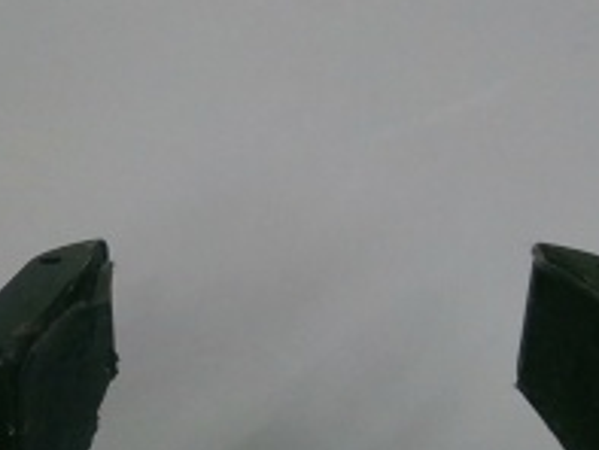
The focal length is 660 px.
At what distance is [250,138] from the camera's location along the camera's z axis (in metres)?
0.188

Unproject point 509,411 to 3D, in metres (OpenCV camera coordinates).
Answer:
(0.047, 0.042, 0.150)

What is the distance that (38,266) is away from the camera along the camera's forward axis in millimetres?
88

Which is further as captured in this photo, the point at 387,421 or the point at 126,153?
the point at 126,153

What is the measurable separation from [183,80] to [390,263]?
0.083m

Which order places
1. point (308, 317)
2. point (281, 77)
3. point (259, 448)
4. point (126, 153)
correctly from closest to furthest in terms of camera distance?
point (259, 448) < point (308, 317) < point (126, 153) < point (281, 77)

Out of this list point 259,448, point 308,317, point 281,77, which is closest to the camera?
point 259,448

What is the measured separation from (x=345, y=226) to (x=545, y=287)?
0.279 feet

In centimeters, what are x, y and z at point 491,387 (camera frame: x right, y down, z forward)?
(4.4, 3.8, 15.3)

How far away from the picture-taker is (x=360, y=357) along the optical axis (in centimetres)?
15.2

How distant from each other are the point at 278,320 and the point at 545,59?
0.143 meters

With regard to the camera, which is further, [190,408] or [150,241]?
[150,241]

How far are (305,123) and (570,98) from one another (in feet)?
0.298

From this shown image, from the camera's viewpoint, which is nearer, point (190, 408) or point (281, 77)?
point (190, 408)

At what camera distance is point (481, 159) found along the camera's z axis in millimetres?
199

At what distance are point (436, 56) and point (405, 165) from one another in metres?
0.054

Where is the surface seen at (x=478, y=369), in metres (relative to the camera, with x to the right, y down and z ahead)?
(0.042, 0.034, 0.156)

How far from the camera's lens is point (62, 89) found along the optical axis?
187 mm

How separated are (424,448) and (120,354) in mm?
69

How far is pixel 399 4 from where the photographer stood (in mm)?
239

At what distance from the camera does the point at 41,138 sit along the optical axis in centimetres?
17.5

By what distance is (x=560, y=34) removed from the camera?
24.4cm

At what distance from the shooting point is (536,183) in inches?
7.71
